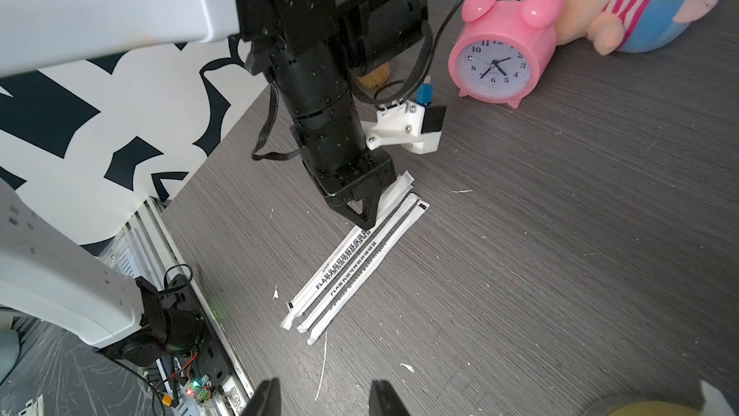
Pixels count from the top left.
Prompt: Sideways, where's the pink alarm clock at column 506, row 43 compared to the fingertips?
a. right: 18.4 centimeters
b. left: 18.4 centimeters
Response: a

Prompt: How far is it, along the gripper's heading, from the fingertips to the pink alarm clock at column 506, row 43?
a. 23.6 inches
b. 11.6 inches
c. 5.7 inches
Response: b

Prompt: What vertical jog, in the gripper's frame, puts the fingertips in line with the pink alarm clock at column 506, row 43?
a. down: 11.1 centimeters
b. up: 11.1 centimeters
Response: b

